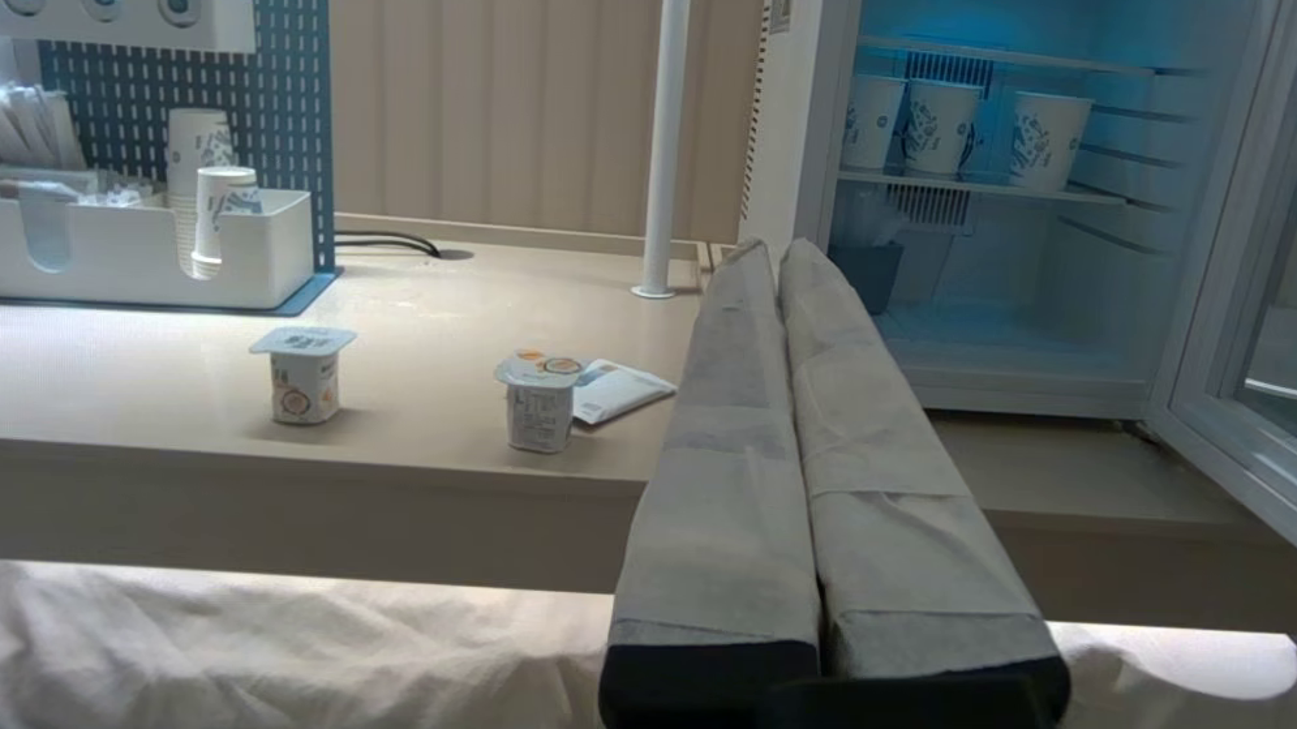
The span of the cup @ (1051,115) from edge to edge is 5.9 cm.
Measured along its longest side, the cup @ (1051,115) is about 8.7 cm.
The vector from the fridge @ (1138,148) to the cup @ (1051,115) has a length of 9.0 cm.
